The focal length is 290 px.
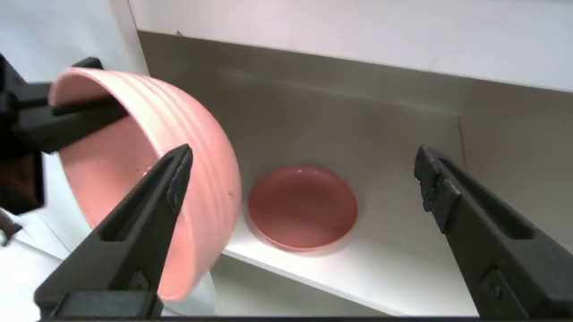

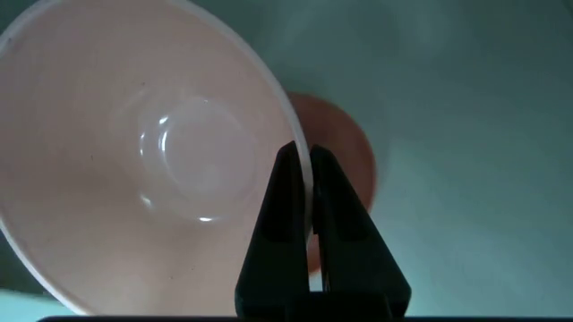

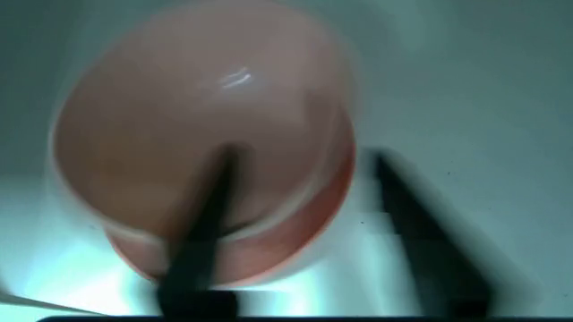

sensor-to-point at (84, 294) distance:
0.17 m
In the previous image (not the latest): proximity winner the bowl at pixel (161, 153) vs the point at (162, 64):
The point at (162, 64)
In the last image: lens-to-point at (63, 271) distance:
0.18 m
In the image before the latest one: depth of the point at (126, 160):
0.17 m
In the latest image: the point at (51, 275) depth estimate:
0.18 m
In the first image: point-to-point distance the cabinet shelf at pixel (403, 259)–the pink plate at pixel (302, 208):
0.15 m
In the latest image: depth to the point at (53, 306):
0.17 m
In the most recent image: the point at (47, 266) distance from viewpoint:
0.18 m
